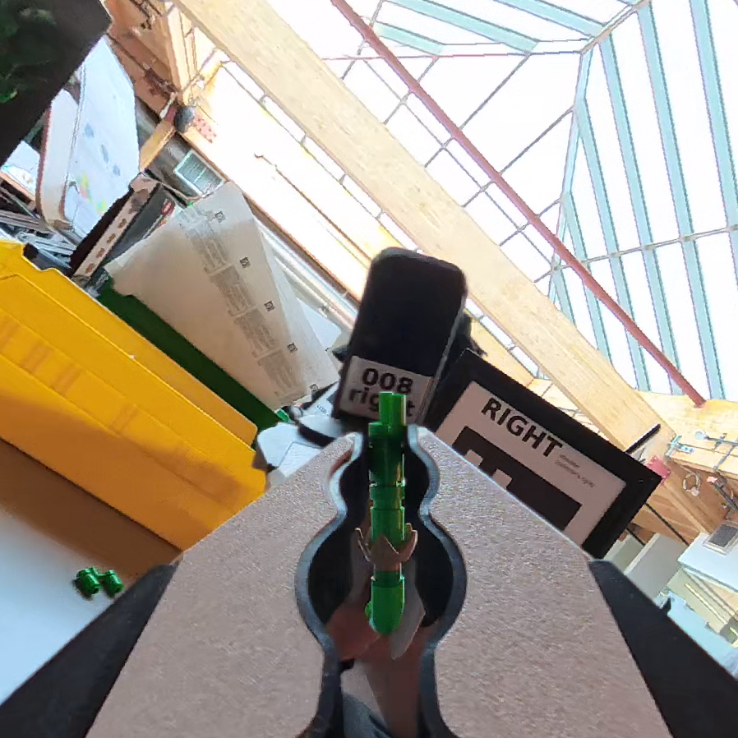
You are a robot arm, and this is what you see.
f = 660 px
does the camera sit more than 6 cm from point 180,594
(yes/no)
Yes.
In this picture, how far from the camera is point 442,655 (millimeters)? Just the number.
74
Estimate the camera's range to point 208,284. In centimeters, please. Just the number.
85.5
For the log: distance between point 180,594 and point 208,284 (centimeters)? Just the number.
79.6
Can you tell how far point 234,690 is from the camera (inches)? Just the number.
2.8
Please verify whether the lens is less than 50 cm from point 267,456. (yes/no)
Yes.
